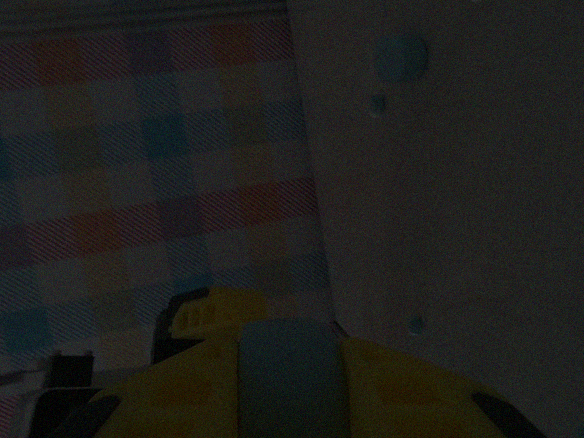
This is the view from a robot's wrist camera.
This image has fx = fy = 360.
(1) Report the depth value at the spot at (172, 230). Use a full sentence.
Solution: From where the picture was taken, the spot at (172, 230) is about 78 centimetres away.
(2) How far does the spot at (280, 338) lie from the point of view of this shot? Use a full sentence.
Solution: The distance between the lens and the spot at (280, 338) is 8 centimetres.
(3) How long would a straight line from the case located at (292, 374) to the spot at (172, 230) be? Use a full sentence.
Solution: The Euclidean distance from the case located at (292, 374) to the spot at (172, 230) measures 75 centimetres.
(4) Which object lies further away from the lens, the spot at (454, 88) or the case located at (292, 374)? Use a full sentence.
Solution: Of the pair the spot at (454, 88) and the case located at (292, 374), the one farther out is the spot at (454, 88).
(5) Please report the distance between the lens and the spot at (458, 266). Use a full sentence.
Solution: Along the camera's viewing axis, the spot at (458, 266) is 32 centimetres out.
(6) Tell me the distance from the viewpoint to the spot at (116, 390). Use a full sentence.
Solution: From the viewpoint of this photo, the spot at (116, 390) is 7 centimetres away.
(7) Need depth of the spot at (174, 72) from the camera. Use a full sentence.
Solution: In camera coordinates, the spot at (174, 72) has a depth of 75 centimetres.
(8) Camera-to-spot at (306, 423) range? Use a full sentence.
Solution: Looking through the camera, the spot at (306, 423) is about 7 centimetres away.
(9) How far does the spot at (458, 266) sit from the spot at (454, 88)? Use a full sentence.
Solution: The spot at (458, 266) lies at a distance from the spot at (454, 88) of about 15 centimetres.
